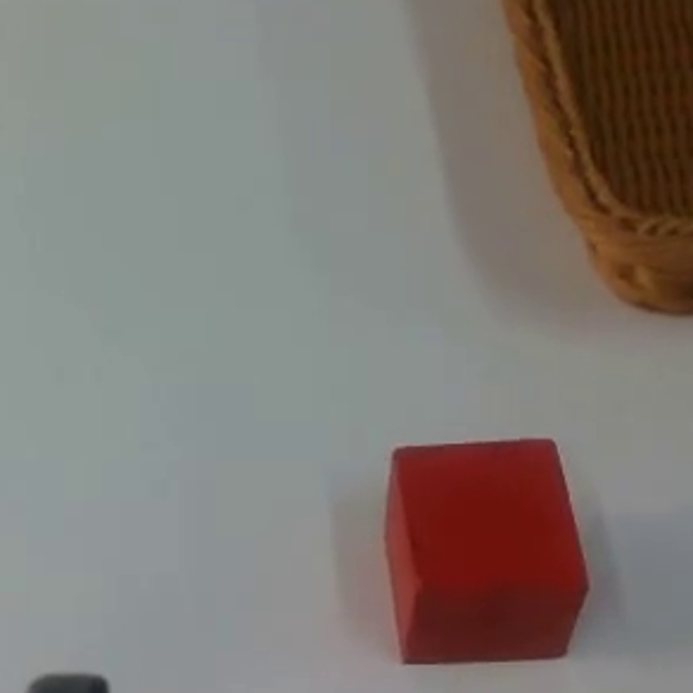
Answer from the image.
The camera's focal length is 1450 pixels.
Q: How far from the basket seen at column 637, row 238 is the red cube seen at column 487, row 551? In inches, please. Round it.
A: 5 in
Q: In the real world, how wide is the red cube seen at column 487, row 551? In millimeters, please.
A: 57 mm
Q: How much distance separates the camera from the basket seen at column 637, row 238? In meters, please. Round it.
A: 0.46 m
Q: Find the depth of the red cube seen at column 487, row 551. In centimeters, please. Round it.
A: 41 cm
